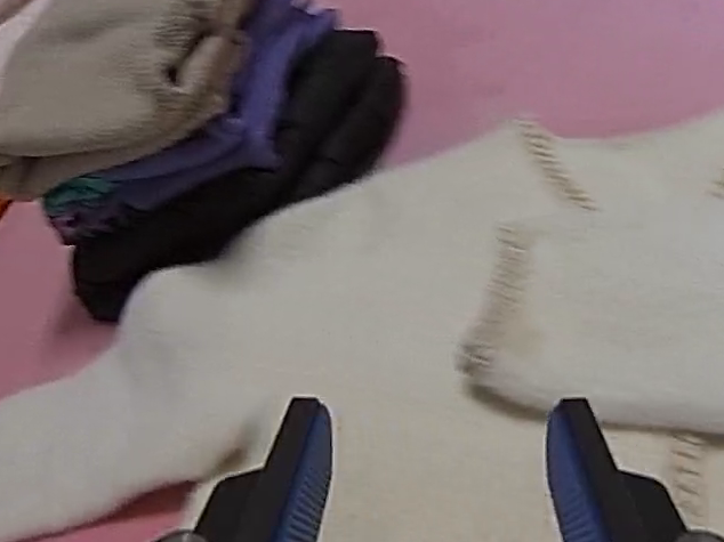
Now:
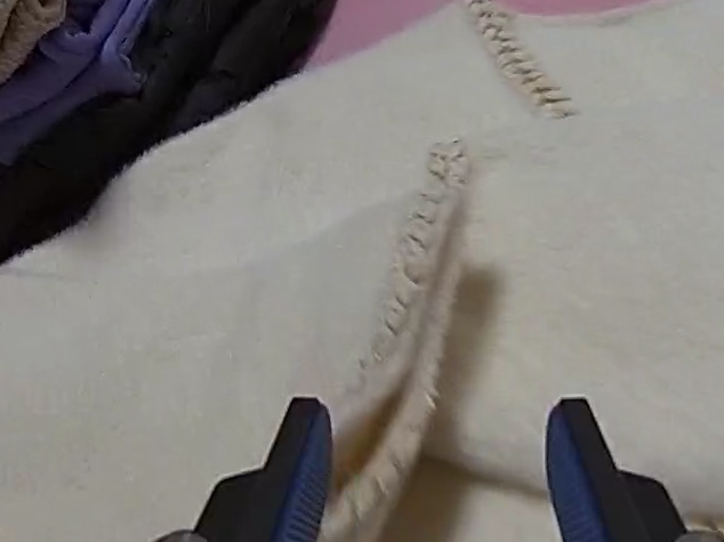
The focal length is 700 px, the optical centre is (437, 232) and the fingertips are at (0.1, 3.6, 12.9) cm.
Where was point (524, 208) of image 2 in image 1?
[559, 271]
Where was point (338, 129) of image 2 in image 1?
[422, 210]
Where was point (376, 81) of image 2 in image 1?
[451, 177]
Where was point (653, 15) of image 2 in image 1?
[647, 143]
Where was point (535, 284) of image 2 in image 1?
[567, 315]
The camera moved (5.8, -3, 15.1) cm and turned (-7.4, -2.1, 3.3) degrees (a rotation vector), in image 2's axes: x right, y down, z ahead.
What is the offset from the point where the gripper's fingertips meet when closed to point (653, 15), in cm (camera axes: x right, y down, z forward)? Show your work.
Match in image 1: (647, 143)
Lens distortion: too large to triangulate
Estimated depth ≈ 31.5 cm
Right of the camera ≈ 10.4 cm
Down from the camera ≈ -10.5 cm
Offset = (right, down, depth) - fingertips = (10.4, -10.5, 31.5) - (0.1, 3.6, 12.9) = (10.3, -14.1, 18.6) cm
Would closing now pinch that exact spot? no
